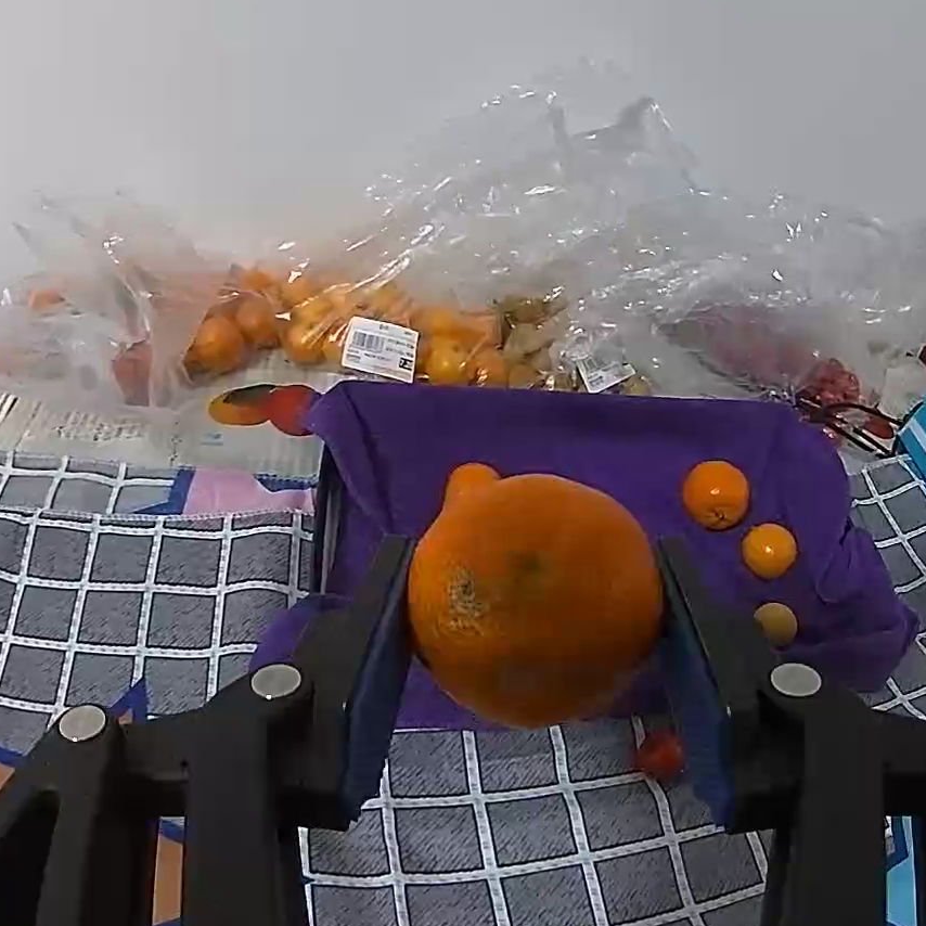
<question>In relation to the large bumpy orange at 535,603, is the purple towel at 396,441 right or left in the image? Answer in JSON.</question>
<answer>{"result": "left"}</answer>
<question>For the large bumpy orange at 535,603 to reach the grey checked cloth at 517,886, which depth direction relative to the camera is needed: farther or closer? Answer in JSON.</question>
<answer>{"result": "farther"}</answer>
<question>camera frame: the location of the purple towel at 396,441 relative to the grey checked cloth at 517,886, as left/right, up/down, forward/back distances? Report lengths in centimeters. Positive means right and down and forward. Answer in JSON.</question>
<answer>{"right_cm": -7.9, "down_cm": -18.0, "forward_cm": 18.3}</answer>
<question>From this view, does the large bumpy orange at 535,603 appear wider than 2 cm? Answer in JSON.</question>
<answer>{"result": true}</answer>
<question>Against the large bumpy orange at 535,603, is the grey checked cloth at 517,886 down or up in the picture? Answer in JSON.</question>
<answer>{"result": "down"}</answer>
